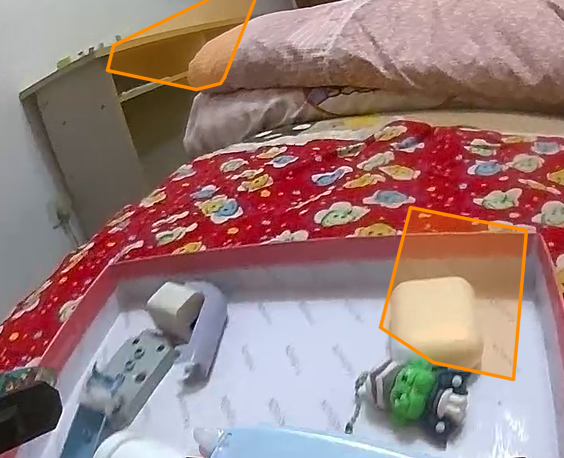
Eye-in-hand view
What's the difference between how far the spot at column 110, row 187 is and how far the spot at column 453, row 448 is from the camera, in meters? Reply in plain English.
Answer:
By about 1.300 m.
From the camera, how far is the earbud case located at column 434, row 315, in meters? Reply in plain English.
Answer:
Somewhere near 0.203 m.
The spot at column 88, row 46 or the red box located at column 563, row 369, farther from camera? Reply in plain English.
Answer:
The spot at column 88, row 46 is farther.
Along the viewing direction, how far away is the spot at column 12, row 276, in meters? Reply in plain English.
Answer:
1.347 m or so.
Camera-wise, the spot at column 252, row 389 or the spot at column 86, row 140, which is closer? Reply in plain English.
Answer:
That's the spot at column 252, row 389.
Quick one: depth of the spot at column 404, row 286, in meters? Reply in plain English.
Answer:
Approximately 0.227 m.
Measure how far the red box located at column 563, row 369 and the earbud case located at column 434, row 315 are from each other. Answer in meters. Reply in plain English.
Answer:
roughly 0.065 m
